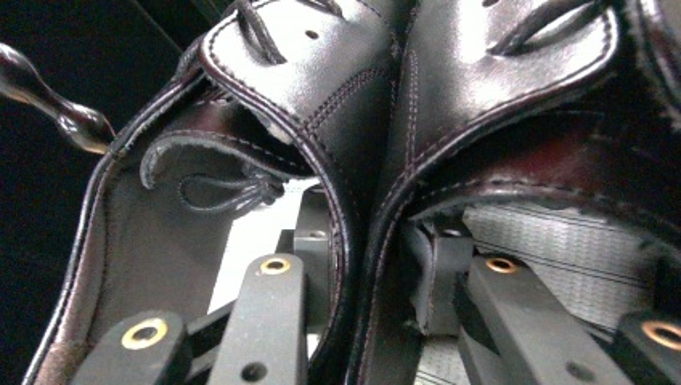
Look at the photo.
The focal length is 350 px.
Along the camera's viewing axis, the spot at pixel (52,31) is 79.7cm out.
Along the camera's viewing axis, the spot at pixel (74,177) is 87.1cm out.
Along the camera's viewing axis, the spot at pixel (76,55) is 84.0cm out.
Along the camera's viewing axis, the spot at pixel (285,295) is 6.7cm out.
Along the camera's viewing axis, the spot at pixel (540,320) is 6.1cm out.
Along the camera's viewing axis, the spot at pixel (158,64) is 101.7cm out.
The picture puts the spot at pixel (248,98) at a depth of 7.6cm.
